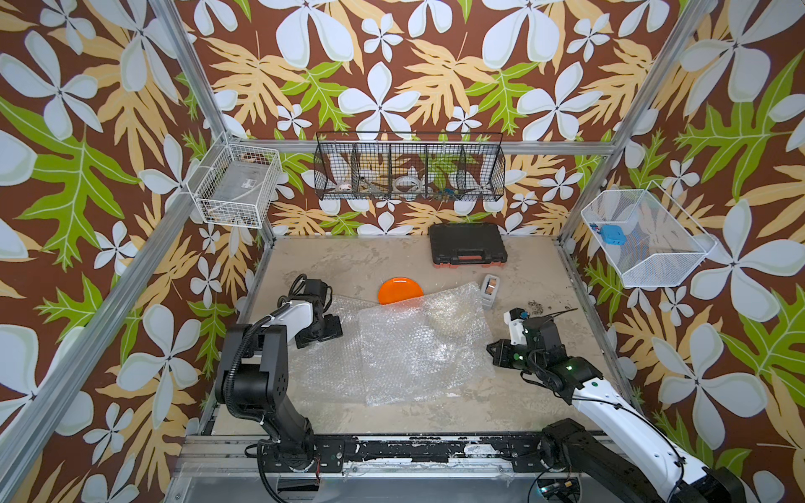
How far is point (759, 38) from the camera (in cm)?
58.3
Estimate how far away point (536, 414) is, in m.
0.823
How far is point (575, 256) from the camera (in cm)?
120.7
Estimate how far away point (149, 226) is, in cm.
66.1
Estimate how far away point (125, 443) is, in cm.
60.1
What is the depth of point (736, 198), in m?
0.612
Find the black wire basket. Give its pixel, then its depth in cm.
(355, 166), 98.3 cm
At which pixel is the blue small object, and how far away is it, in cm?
(614, 234), 87.4 cm
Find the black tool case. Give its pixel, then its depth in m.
(455, 245), 1.208 m
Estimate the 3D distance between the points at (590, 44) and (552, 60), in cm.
8.7
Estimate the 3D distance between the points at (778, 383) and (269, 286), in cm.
127.5
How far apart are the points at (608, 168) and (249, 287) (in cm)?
129.9
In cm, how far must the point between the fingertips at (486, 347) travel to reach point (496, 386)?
12.7
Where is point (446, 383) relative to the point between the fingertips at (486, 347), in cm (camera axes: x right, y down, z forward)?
-10.8, 9.7, -0.2
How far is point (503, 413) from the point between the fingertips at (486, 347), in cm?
18.0
